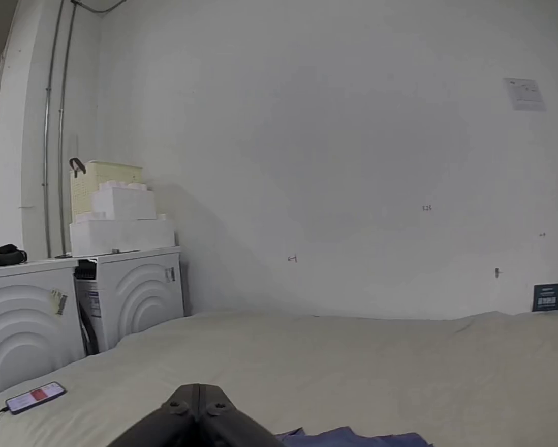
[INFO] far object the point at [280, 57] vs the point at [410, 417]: the point at [280, 57]
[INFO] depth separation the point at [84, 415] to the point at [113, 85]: 145 centimetres
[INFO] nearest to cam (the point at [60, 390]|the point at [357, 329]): the point at [60, 390]
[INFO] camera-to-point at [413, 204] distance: 123 centimetres
